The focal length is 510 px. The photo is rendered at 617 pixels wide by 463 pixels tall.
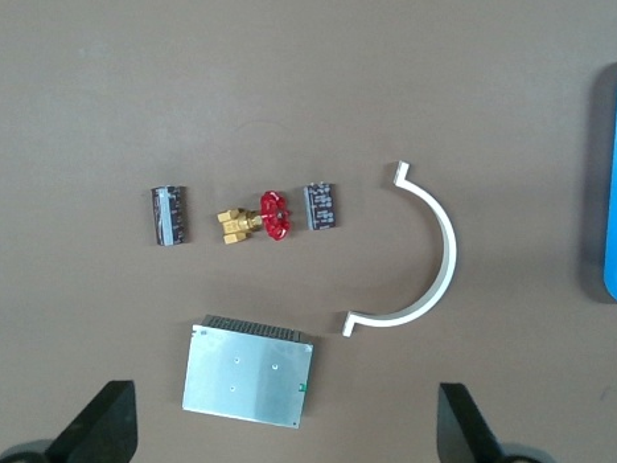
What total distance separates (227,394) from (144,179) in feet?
0.823

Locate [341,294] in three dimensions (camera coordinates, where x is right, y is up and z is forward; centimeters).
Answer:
(3.7, -7.0, 57.7)

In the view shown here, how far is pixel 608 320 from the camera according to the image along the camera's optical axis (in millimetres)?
573

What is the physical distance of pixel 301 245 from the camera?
570mm

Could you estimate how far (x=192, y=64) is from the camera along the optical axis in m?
0.543

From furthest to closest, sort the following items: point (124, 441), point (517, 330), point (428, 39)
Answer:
point (517, 330), point (428, 39), point (124, 441)

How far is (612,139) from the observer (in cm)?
54.3

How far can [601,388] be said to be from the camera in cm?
58.5

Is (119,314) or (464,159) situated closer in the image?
(464,159)

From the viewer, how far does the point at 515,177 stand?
1.811ft

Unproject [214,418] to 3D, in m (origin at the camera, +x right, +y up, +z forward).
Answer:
(-0.109, -0.217, 0.603)

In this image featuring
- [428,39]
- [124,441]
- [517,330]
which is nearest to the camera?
[124,441]

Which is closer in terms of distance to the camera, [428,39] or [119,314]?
[428,39]

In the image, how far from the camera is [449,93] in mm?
541

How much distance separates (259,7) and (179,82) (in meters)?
0.117

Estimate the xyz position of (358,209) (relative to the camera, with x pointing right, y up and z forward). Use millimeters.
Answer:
(55, 24, 562)

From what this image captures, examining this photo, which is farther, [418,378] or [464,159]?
[418,378]

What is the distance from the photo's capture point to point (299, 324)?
1.915ft

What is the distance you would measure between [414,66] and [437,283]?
0.234 meters

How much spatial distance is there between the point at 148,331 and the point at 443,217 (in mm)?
352

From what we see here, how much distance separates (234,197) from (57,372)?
0.956ft

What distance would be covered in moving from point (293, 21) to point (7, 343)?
485 mm

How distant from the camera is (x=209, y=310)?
58.4cm
